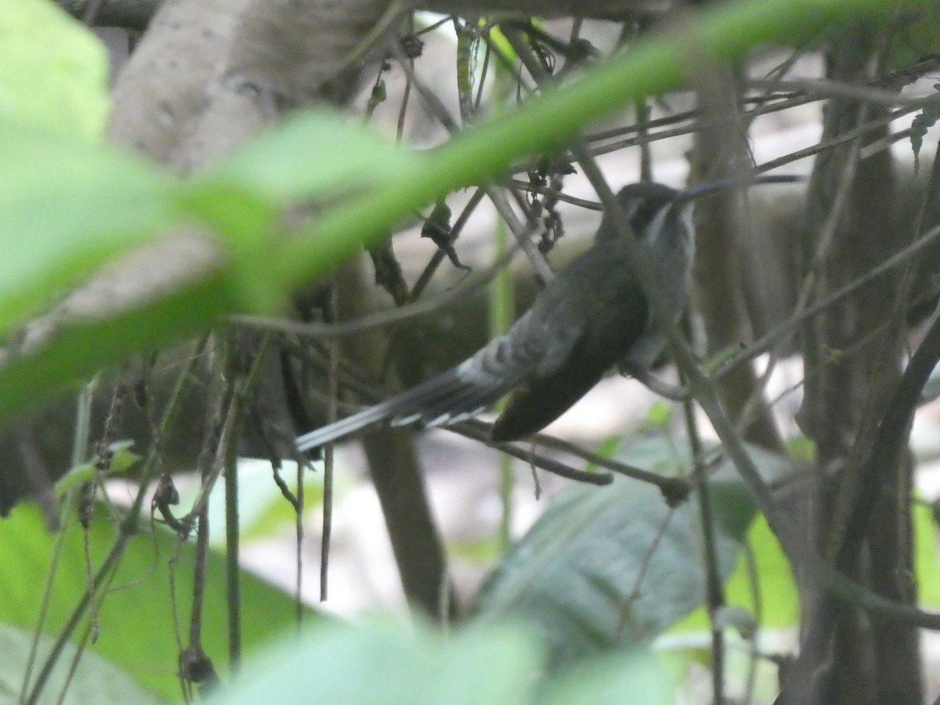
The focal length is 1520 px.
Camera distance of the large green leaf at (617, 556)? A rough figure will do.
roughly 39 centimeters
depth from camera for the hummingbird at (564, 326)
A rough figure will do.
roughly 45 centimeters
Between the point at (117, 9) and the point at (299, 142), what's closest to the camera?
the point at (299, 142)
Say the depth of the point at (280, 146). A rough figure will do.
roughly 18 centimeters
